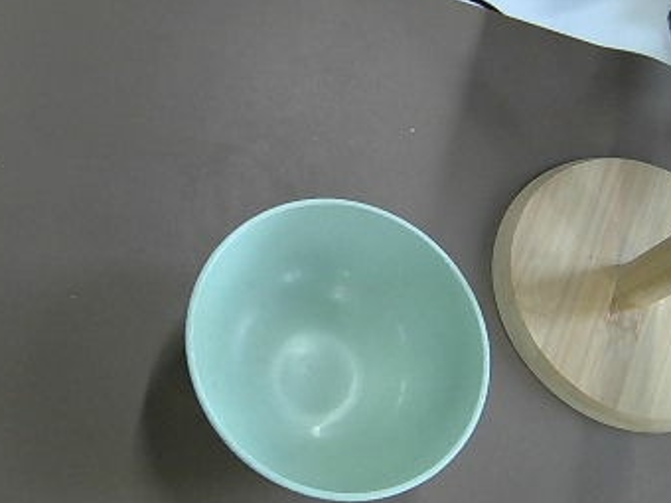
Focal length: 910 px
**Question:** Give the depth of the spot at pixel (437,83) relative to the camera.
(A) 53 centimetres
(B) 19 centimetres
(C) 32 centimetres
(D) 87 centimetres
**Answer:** A

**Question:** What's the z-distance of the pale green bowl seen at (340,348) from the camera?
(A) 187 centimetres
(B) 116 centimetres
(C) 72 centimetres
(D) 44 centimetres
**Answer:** D

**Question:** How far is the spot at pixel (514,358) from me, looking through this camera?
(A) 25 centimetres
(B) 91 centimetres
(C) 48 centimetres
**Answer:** C

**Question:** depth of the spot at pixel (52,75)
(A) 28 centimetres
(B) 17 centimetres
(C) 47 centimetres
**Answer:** C

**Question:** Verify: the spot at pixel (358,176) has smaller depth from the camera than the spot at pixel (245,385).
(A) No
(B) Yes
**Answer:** A

